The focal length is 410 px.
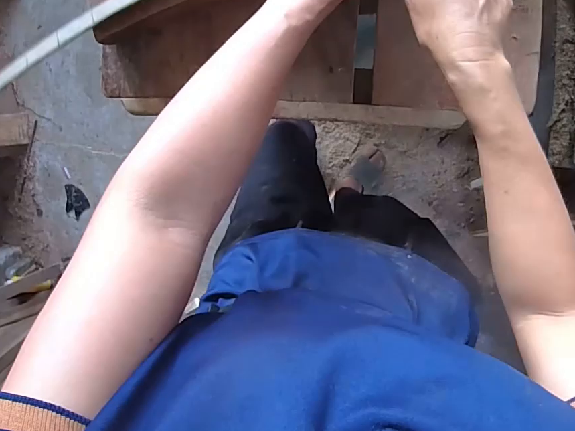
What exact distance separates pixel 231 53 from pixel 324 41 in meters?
0.143

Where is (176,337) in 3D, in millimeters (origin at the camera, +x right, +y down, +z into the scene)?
(-54, 58, 186)

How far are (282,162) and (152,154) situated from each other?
1.398ft

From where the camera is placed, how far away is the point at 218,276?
0.416m

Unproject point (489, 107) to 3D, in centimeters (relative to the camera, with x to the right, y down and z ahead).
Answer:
(13.7, -7.4, 25.1)

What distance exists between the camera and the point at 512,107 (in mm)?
250

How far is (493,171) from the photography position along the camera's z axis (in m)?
0.266

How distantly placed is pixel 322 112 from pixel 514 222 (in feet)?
0.692

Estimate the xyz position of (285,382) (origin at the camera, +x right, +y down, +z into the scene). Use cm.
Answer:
(-0.3, 6.8, 15.8)

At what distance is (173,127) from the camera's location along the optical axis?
233 mm

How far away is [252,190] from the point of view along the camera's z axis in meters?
0.606

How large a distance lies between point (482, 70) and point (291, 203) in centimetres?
33.6

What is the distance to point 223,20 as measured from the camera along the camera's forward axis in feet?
1.243

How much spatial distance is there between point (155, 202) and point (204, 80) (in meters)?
0.089

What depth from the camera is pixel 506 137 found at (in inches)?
9.92

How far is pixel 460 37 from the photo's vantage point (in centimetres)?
25.2

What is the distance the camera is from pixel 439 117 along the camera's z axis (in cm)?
38.0
